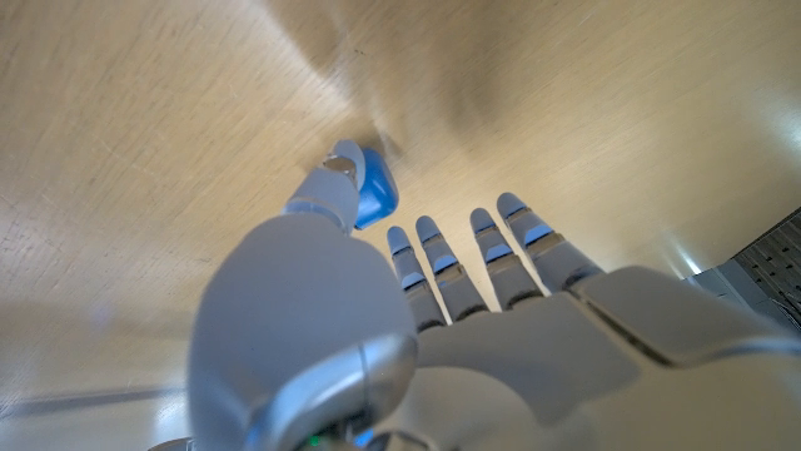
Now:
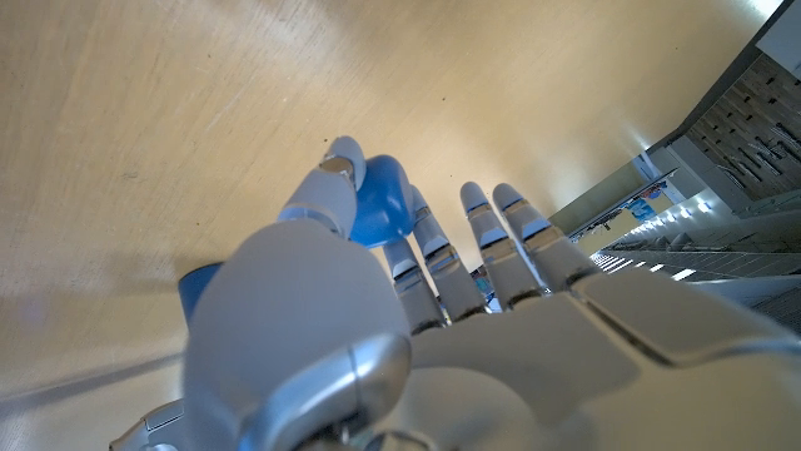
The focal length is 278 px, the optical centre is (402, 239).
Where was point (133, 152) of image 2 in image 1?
[207, 241]
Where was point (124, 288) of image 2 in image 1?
[158, 330]
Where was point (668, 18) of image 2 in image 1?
[709, 185]
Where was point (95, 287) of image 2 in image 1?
[136, 326]
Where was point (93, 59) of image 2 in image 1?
[203, 186]
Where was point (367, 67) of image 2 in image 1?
[415, 202]
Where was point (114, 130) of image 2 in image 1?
[199, 227]
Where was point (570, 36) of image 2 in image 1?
[607, 193]
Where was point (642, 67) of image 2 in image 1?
[681, 216]
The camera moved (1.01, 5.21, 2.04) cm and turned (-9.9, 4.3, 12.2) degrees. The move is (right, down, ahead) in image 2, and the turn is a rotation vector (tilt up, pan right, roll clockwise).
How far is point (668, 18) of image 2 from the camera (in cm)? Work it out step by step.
Same point in image 1: (709, 185)
Lens distortion: small, but non-square pixels can throw off triangulation
Depth ≈ 38.5 cm
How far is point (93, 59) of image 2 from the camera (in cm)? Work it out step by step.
Same point in image 1: (203, 186)
Lens distortion: small, but non-square pixels can throw off triangulation
Depth ≈ 14.0 cm
